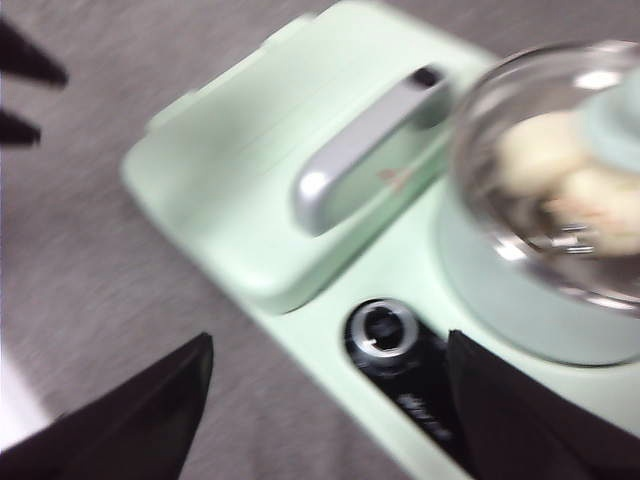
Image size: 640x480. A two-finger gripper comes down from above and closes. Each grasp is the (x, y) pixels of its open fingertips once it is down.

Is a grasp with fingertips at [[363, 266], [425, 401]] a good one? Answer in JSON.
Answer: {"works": true}

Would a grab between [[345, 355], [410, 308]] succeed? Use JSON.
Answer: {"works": true}

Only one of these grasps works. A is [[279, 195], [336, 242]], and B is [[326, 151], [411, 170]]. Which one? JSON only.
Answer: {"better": "B", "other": "off_balance"}

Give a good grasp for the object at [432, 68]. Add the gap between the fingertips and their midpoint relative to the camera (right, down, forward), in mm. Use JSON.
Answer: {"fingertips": [[307, 150], [405, 196]], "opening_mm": 71, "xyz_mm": [16, -41, 278]}

